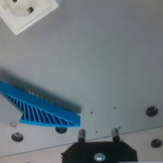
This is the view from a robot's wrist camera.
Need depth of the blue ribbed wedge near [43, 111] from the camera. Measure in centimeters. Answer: 39.3
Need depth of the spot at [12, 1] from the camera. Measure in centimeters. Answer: 32.7
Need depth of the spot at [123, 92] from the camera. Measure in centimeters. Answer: 40.8
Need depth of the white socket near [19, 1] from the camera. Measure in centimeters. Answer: 32.7
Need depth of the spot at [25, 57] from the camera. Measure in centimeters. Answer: 39.0
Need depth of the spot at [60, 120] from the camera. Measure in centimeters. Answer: 39.3
